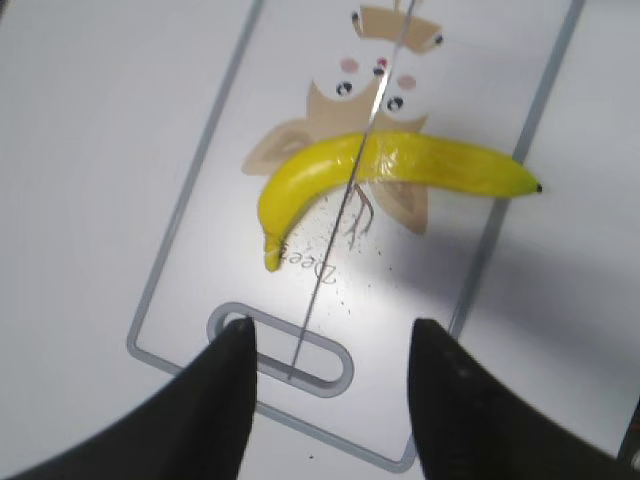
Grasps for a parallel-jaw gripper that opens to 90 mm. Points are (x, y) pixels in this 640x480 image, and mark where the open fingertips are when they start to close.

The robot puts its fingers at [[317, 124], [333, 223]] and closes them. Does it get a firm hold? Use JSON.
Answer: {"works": true}

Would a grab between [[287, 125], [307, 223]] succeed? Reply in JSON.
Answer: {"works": false, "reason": "off_balance"}

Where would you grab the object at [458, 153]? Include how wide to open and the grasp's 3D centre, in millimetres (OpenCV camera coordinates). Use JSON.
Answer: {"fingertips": [[361, 120], [385, 201]], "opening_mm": 59, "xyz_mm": [35, -44, 340]}

